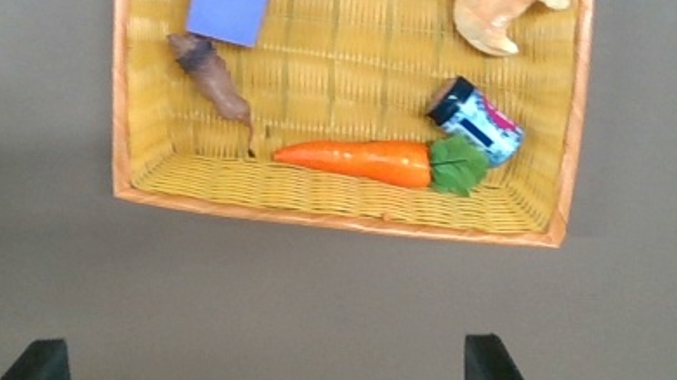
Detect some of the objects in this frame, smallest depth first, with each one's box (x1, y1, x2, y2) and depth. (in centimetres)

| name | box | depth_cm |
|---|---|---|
| brown toy animal | [167, 33, 252, 135] | 56.1 |
| blue and white can | [427, 76, 524, 168] | 58.0 |
| orange toy carrot | [273, 135, 488, 194] | 59.7 |

